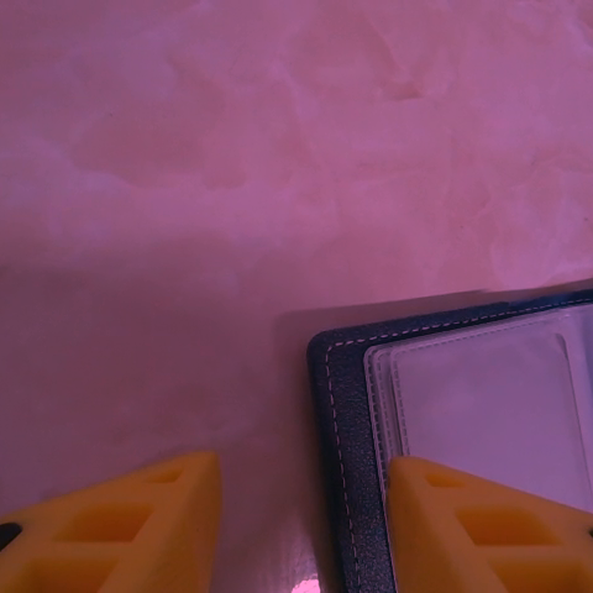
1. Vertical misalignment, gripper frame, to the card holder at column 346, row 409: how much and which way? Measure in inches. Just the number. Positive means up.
0.2
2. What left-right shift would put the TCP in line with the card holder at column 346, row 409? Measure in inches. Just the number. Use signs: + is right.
0.4
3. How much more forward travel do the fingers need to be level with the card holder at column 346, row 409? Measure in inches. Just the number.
0.6
